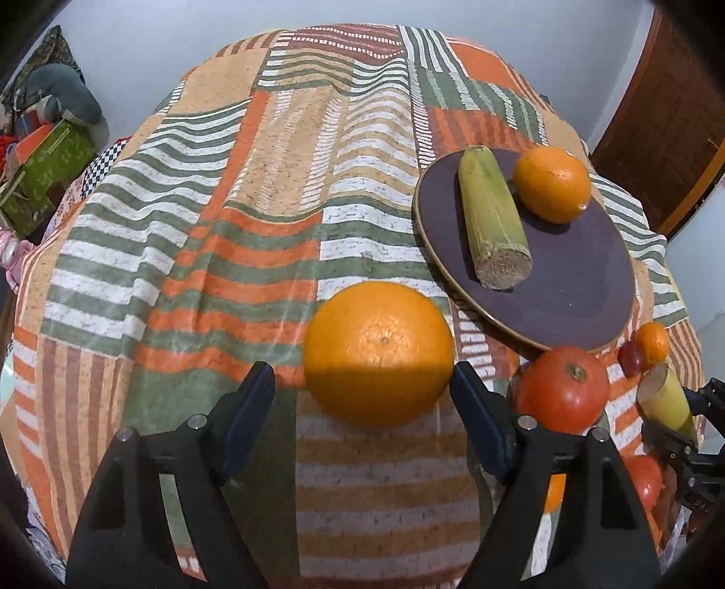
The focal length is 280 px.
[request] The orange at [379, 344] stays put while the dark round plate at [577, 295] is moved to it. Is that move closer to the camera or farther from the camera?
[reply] closer
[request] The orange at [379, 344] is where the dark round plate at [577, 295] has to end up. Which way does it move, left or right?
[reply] left
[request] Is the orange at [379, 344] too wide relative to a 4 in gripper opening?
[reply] nope
